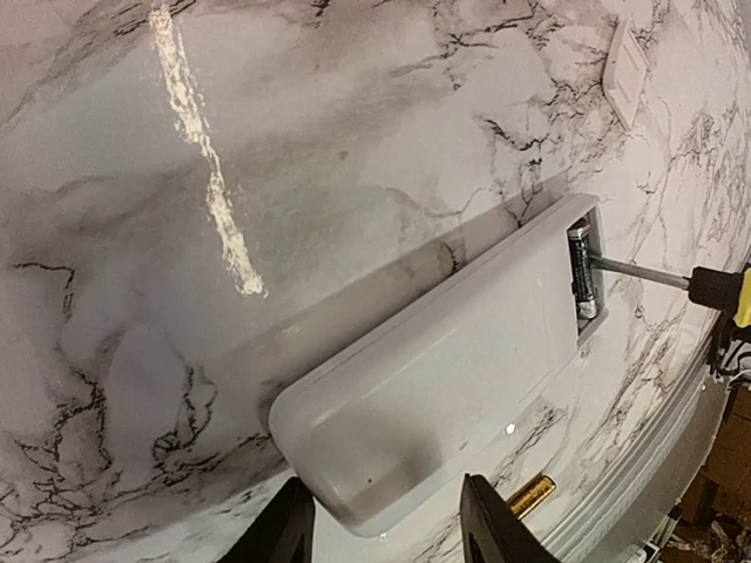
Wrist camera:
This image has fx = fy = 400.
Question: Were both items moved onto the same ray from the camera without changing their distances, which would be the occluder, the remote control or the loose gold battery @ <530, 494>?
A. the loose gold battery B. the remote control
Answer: B. the remote control

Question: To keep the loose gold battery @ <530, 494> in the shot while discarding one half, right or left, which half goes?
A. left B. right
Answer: A. left

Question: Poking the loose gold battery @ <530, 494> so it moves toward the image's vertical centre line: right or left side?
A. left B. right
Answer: B. right

